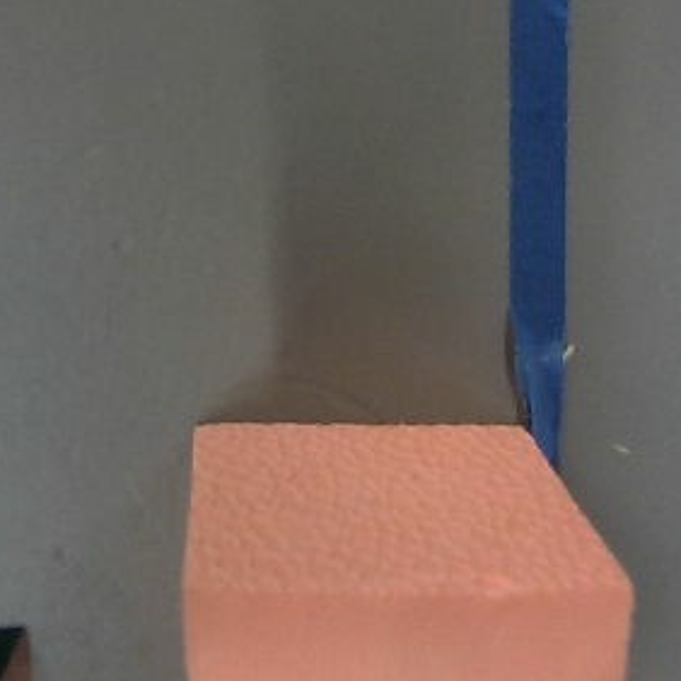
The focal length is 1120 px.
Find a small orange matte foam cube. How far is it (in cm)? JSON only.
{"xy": [409, 607], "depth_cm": 14.2}
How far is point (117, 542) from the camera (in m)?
0.202
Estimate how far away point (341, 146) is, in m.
0.189
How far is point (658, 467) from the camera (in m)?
0.202
